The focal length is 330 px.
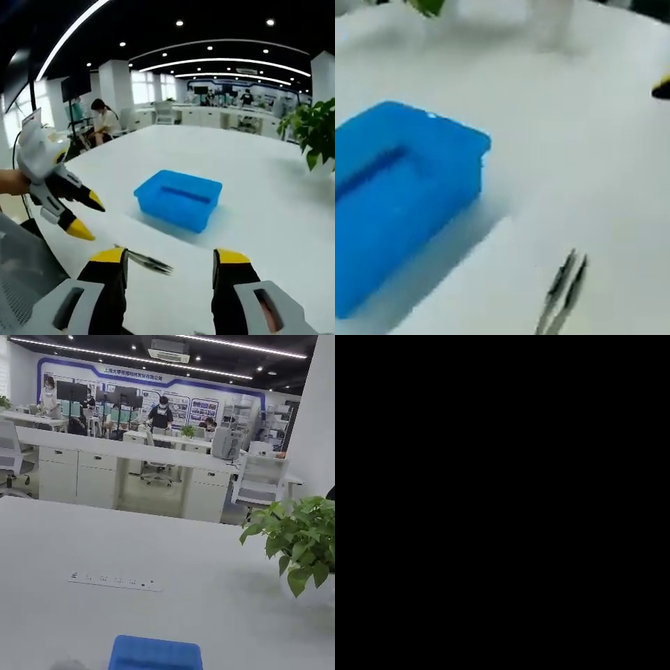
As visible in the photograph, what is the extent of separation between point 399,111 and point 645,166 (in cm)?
25.6

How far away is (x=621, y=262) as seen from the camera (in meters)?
0.230

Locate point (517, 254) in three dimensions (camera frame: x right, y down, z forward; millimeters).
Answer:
(11, 62, 228)

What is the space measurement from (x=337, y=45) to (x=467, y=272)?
657mm

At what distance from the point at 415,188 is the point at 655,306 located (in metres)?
0.214

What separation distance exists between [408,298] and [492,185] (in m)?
0.126

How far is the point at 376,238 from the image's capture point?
0.174m

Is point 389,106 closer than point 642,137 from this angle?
Yes

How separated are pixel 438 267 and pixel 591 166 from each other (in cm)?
18.4

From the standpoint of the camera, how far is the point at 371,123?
0.918 ft

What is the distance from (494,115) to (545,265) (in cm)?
21.1

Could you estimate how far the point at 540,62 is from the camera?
549 millimetres

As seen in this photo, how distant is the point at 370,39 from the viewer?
66.0cm

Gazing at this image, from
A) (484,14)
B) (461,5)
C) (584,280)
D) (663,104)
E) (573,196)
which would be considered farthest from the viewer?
(461,5)

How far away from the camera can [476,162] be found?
9.63 inches

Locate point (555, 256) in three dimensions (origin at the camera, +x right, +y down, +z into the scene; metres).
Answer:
(0.040, 0.064, 0.230)

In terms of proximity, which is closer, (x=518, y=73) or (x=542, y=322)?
(x=542, y=322)

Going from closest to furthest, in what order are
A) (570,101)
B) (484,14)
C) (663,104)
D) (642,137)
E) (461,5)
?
(642,137), (570,101), (663,104), (484,14), (461,5)

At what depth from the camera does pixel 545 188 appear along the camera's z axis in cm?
28.8

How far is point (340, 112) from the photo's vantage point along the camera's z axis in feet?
1.261

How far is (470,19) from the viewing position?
805 millimetres

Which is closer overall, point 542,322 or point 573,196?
point 542,322

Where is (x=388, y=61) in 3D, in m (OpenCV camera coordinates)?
(-0.191, -0.194, 0.530)
